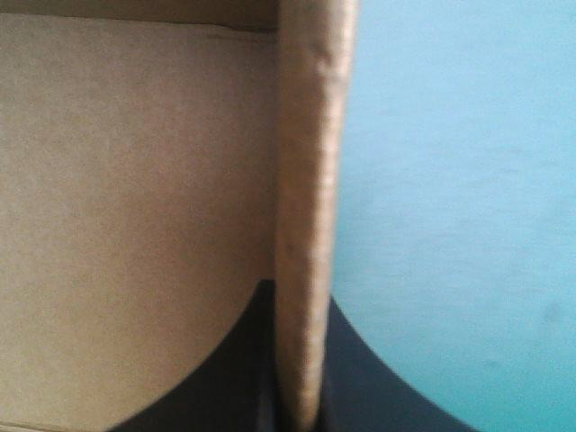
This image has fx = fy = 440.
(1) need distance point x=427, y=408 to point x=318, y=372
Give it in centimeters. Roughly is fine. Return JSON.
Solution: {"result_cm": 2}
(2) need distance point x=355, y=351 to point x=207, y=389
Give it in centimeters. Roughly is fine. Return JSON.
Solution: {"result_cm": 3}
(3) need distance point x=371, y=369 to point x=226, y=418
Give it in centimeters. Roughly is fine. Return JSON.
Solution: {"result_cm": 3}
(4) Along the viewing direction, how far away is point x=226, y=418 in centimeters? Roughly is fine. Return JSON.
Solution: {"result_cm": 6}
(5) What depth does the camera see point x=371, y=369 at in centimeters? Roughly is fine. Return JSON.
Solution: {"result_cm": 8}
(6) Depth to point x=207, y=389, please. Give it in centimeters. Roughly is fine. Return JSON.
Solution: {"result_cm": 7}
(7) What's the depth of point x=318, y=372 in this frame in centimeters? Roughly is fine. Return JSON.
Solution: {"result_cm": 8}
